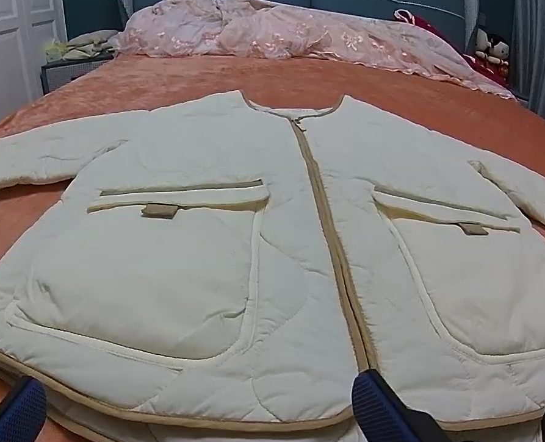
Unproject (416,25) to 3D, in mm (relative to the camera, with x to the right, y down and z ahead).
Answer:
(752, -965, 1593)

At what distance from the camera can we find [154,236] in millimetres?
237

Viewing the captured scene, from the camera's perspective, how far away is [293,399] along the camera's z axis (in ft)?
0.49

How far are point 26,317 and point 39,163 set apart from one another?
0.28 meters

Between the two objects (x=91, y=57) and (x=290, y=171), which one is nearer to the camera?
(x=290, y=171)

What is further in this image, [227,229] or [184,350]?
[227,229]

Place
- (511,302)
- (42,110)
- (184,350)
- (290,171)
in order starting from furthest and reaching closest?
(42,110), (290,171), (511,302), (184,350)

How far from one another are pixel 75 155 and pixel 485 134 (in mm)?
803

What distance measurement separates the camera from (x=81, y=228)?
240 mm

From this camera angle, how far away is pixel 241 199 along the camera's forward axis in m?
0.30

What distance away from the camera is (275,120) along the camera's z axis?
0.52 m

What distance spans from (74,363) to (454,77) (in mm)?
1690

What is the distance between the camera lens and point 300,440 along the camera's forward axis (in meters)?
0.14

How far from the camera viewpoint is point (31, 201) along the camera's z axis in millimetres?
349

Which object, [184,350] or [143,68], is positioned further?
[143,68]

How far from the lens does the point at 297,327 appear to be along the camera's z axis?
0.19m

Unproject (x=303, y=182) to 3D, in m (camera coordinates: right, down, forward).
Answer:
(0.029, -0.036, 0.348)

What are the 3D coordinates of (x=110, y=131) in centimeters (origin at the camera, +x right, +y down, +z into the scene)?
(-21.0, -12.4, 46.0)

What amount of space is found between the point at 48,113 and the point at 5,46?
1167 millimetres

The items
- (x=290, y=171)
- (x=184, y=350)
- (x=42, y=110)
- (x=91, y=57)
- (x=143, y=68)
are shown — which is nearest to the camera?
(x=184, y=350)

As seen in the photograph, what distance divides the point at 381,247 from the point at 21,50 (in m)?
1.95

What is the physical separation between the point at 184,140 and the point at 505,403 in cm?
39.6

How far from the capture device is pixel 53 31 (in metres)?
1.72
